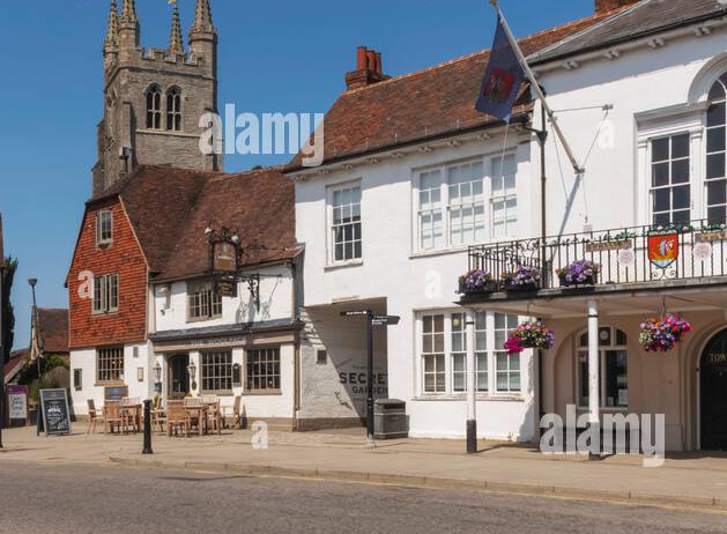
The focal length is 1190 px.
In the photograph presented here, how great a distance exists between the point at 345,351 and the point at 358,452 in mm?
8997

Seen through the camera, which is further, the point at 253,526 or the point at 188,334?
the point at 188,334

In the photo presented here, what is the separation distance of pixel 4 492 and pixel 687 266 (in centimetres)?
1227

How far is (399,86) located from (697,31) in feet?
36.2

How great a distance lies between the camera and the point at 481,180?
2756 cm

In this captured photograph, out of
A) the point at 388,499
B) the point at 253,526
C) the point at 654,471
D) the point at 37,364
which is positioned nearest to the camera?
the point at 253,526

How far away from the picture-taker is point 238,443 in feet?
93.9

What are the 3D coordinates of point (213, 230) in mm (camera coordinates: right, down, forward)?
(-4538, -1094, 35621)

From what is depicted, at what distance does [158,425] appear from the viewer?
34833 millimetres

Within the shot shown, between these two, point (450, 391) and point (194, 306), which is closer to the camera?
point (450, 391)

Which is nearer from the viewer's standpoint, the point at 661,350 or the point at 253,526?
the point at 253,526

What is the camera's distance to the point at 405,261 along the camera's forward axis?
96.7 ft

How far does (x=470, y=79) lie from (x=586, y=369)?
8.03m

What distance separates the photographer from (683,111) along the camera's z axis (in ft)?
75.6

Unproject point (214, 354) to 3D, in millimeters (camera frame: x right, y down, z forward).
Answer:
(-4553, 2657, 36180)

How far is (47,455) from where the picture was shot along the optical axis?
26.0 meters

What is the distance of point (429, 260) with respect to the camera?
2887 cm

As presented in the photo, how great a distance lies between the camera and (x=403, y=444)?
26751 mm

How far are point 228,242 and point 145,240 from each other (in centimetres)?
554

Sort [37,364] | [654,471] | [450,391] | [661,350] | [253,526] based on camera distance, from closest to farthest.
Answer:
[253,526]
[654,471]
[661,350]
[450,391]
[37,364]

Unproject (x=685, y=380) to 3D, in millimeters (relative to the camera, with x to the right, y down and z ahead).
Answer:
(6230, 2186, 23913)

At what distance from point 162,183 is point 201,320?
7041 millimetres

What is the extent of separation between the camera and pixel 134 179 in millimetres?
40946
